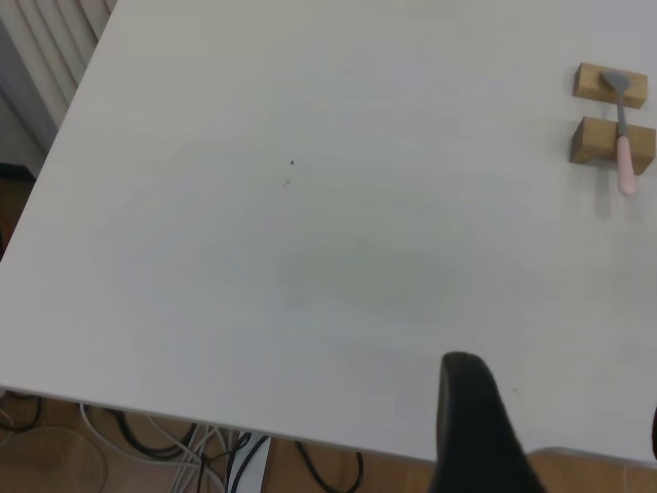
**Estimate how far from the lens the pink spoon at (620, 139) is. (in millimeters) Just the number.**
546

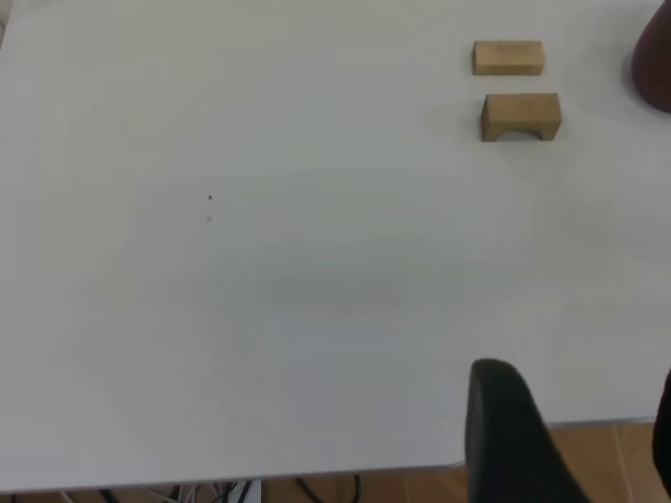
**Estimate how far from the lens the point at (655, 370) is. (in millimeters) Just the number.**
484

